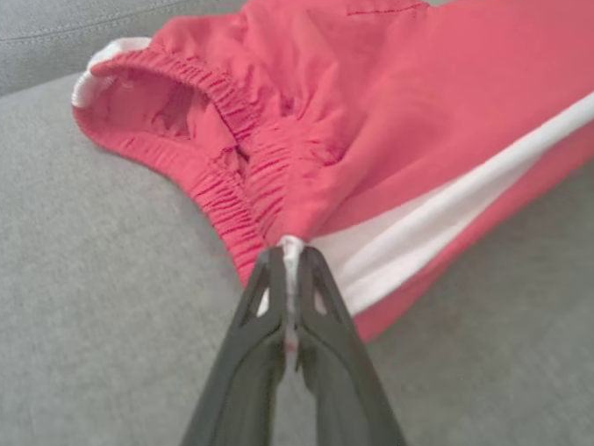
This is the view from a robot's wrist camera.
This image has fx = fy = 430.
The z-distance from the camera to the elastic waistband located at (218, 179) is 0.168 metres.
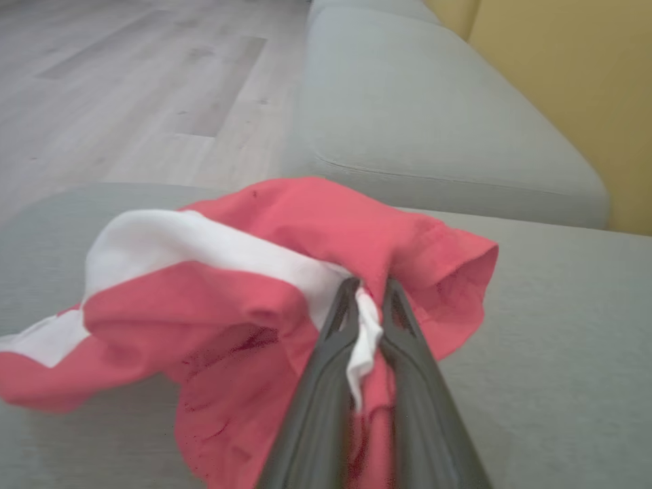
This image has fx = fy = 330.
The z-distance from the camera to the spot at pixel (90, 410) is 0.185 metres.
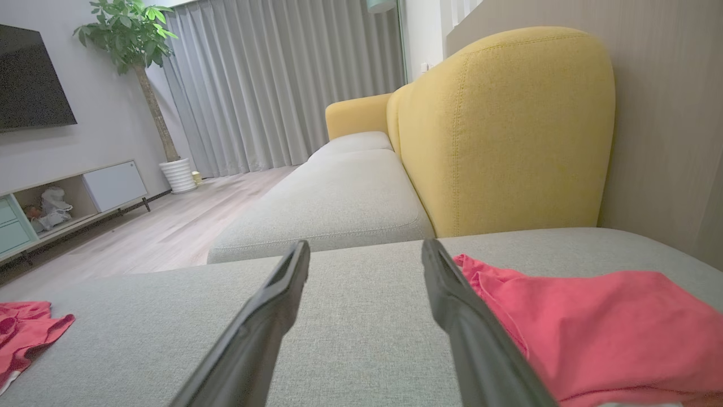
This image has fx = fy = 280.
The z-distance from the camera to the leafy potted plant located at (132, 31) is 2.594 metres.
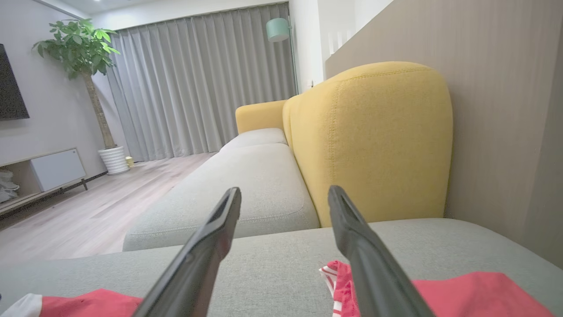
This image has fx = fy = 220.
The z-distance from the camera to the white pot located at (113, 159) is 3.025 metres.
